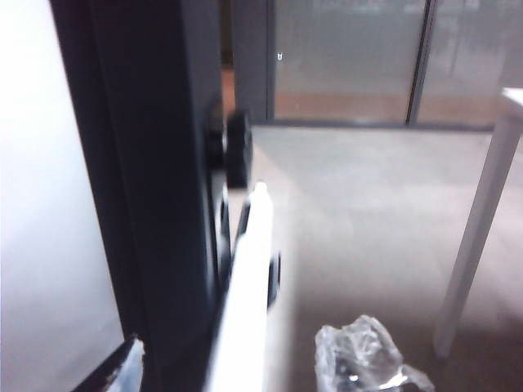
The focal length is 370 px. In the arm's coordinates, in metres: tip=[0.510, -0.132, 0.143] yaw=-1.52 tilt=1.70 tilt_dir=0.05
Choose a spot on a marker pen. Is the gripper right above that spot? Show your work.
Marker pen: at (249, 278)
Where the gripper would land: (232, 364)
Offset right in the picture ≈ 0.003 m
Offset up in the picture ≈ 0.032 m
Picture right, in the arm's axes = (cos(yaw), sin(yaw)) = (cos(-1.52), sin(-1.52)) = (0.051, -0.999)
Picture up, in the arm's axes = (-sin(yaw), cos(yaw)) = (0.999, 0.051)
Move = offset right × picture right + offset up × picture up = 0.003 × (0.051, -0.999) + 0.032 × (0.999, 0.051) = (0.032, -0.001) m
Target = tip + move = (0.510, -0.132) + (0.032, -0.001) = (0.542, -0.133) m
Distance to move = √(0.032² + (-0.001)²) = 0.032 m
Lined up (within 0.02 m)? 0.032 ≥ 0.02, so no
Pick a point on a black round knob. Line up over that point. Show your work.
Black round knob: at (238, 151)
Where the gripper would land: (232, 364)
Offset right in the picture ≈ 0.001 m
Offset up in the picture ≈ 0.025 m
Picture right, in the arm's axes = (cos(yaw), sin(yaw)) = (cos(-1.52), sin(-1.52)) = (0.051, -0.999)
Picture up, in the arm's axes = (-sin(yaw), cos(yaw)) = (0.999, 0.051)
Move = offset right × picture right + offset up × picture up = 0.001 × (0.051, -0.999) + 0.025 × (0.999, 0.051) = (0.025, 0.000) m
Target = tip + move = (0.510, -0.132) + (0.025, 0.000) = (0.535, -0.132) m
Distance to move = √(0.025² + 0.000²) = 0.025 m
Already lined up (within 0.02 m)? 0.025 ≥ 0.02, so no
